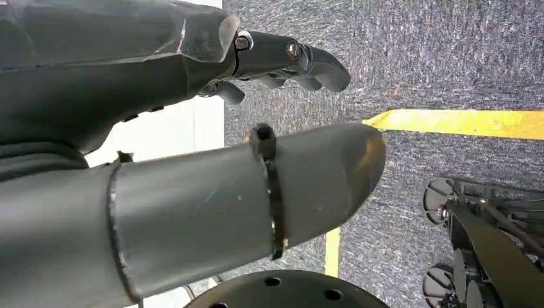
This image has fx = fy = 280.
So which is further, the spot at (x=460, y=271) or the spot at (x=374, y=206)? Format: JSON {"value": "spot at (x=374, y=206)"}
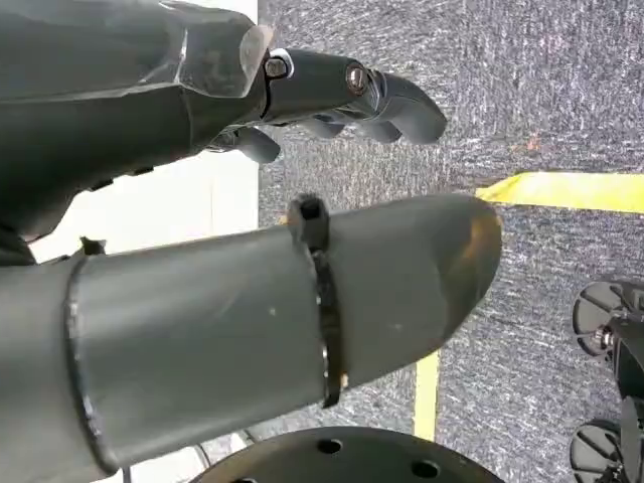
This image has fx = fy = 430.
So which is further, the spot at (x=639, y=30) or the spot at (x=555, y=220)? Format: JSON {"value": "spot at (x=555, y=220)"}
